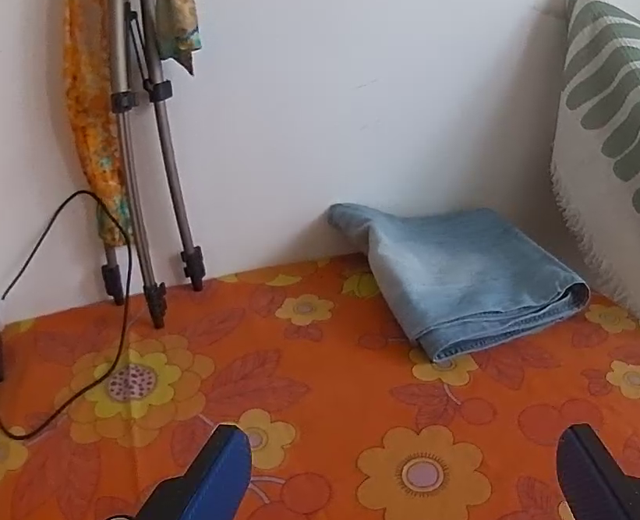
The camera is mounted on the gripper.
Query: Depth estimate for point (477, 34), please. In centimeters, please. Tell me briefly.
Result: Looking through the camera, point (477, 34) is about 60.0 cm away.
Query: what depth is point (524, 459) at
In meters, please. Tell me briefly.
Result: From the viewpoint of this photo, point (524, 459) is 0.337 m away.
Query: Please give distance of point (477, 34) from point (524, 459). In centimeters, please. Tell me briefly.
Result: The real-world distance between point (477, 34) and point (524, 459) is approximately 55.2 cm.
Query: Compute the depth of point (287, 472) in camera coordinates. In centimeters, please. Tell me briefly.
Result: From the lens, point (287, 472) is about 34.4 cm away.
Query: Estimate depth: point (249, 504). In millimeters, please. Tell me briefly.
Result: The estimated depth of point (249, 504) from the camera is 316 mm.
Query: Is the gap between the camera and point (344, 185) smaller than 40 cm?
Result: No
